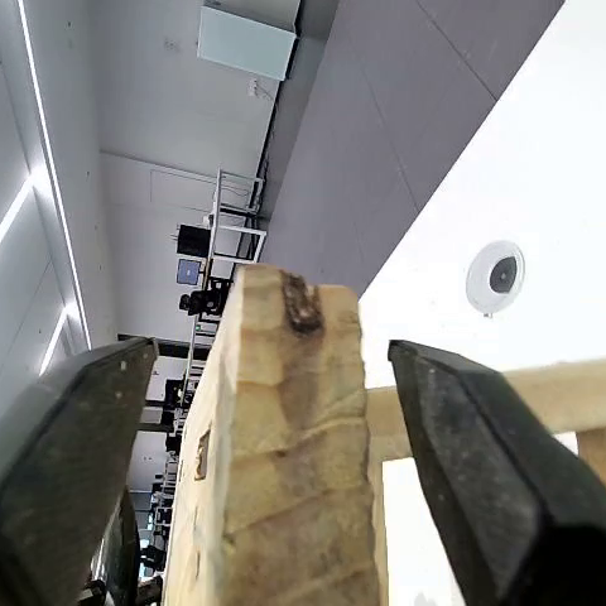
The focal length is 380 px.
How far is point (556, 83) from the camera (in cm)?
27.3
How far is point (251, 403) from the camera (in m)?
0.06
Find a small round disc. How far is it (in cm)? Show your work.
Location: (495, 275)
Opposite edges: (479, 309), (512, 244)
Apparent span = √((512 − 479)² + (309 − 244)²) = 73 px
True span ≈ 5.4 cm
Distance = focal length × true span / apparent span = 380 × 5.4 / 73 = 28.1 cm
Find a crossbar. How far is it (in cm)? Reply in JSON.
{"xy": [580, 385], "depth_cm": 11.2}
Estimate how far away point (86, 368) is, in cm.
6.9
